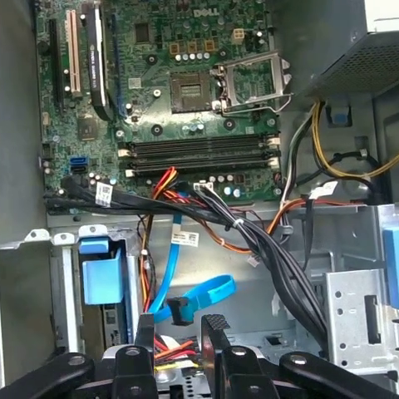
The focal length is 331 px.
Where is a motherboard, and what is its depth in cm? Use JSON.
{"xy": [177, 83], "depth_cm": 34.2}
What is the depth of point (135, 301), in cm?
20.7
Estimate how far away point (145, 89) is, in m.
0.344
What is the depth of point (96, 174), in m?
0.338
